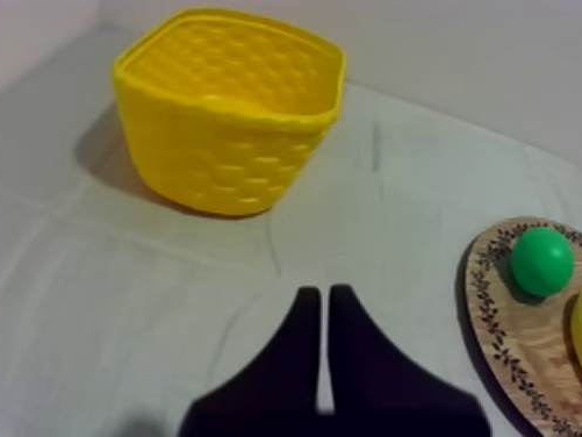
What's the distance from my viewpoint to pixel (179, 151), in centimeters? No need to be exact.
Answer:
34 cm
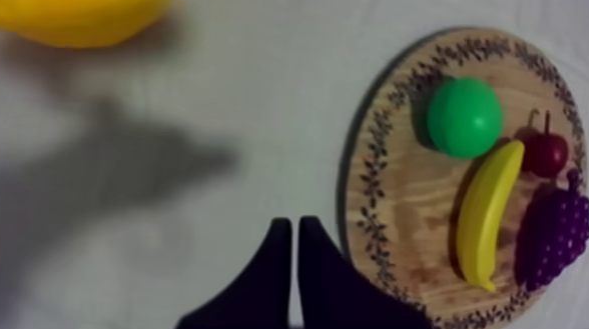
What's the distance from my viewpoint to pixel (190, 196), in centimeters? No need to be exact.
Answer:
30 cm
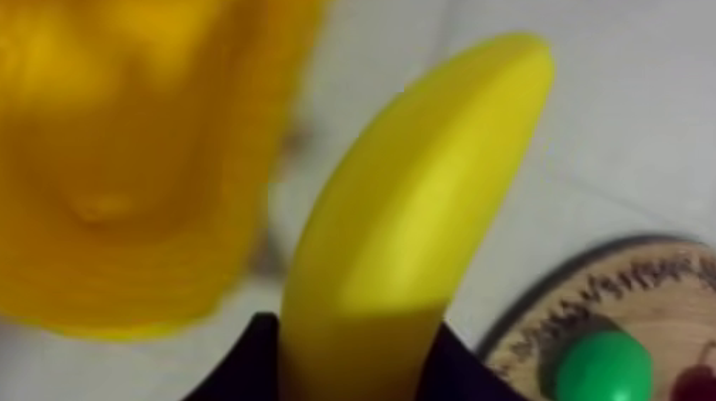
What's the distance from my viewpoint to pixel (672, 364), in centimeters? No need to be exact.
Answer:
36 cm
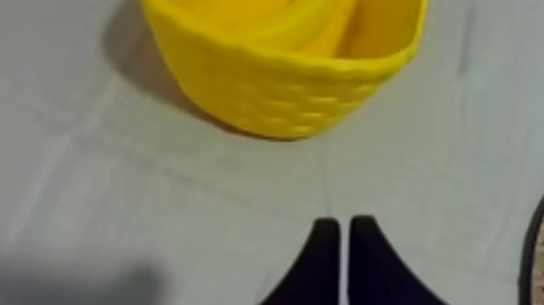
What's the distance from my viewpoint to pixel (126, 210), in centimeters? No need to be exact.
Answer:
35 cm
